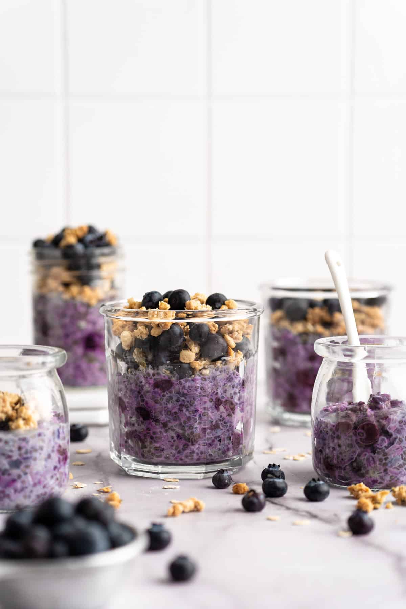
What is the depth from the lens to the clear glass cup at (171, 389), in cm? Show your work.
Opposite edges: (185, 309), (185, 478)
Real span parallel to the image plane ≈ 9.4 cm
Span in pixels = 478 − 309 = 169 px
Focal length ≈ 1730 px
Distance = focal length × real span / span in pixels = 1730 × 9.4 / 169 = 96.2 cm
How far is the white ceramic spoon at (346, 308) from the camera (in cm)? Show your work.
Opposite edges: (334, 253), (363, 401)
Real span parallel to the image plane ≈ 8.8 cm
Span in pixels = √((363 − 334)² + (401 − 253)²) = 151 px
Distance = focal length × real span / span in pixels = 1730 × 8.8 / 151 = 100.8 cm
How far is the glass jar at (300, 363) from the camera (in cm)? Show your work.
Opposite edges: (309, 280), (309, 424)
Real span parallel to the image plane ≈ 9.2 cm
Span in pixels = 424 − 280 = 144 px
Distance = focal length × real span / span in pixels = 1730 × 9.2 / 144 = 110.5 cm
